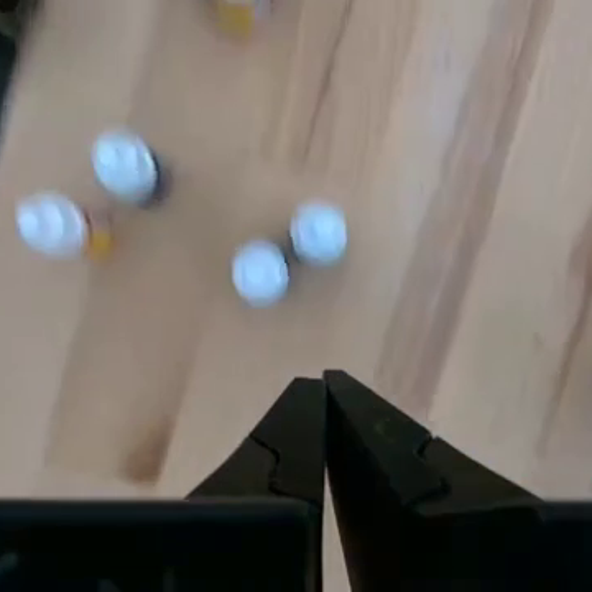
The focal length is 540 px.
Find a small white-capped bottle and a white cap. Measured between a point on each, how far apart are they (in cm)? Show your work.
Small white-capped bottle: pixel (318, 224), depth ≈ 15.7 cm
White cap: pixel (259, 268), depth ≈ 15.8 cm
Offset in the image plane ≈ 2.2 cm
Depth offset = 15.8 − 15.7 = 0.1 cm
Distance = √(offset in the image plane² + depth offset²) = √(2.2² + 0.1²) = 2.2 cm
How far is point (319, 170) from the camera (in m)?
0.20
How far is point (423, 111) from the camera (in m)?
0.20
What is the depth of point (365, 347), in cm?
20.2
